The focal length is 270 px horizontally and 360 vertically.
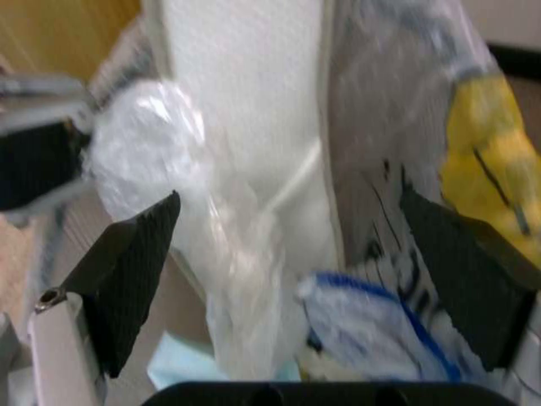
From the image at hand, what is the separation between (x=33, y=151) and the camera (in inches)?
5.21
